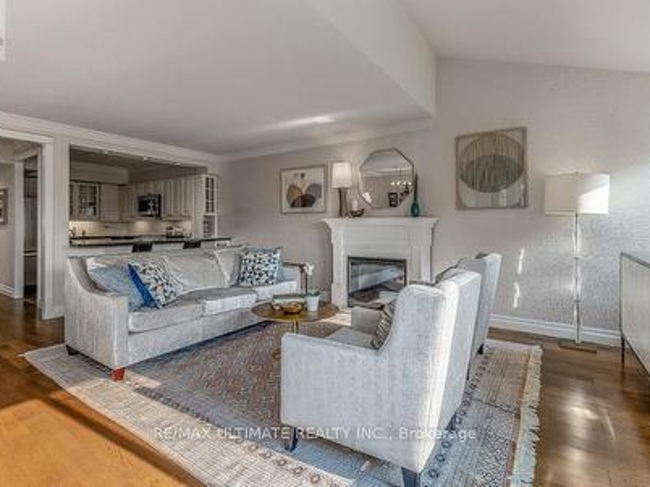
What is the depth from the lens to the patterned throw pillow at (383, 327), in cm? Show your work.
Edge pixels: (391, 300), (377, 349)
True size parallel to the image plane ≈ 24.0 cm
Apparent size = sqrt((391 - 377)^2 + (349 - 300)^2) = 51 px
Focal length ≈ 370 px
Distance from the camera = focal length * true size / apparent size = 370 * 24.0 / 51 = 174.1 cm
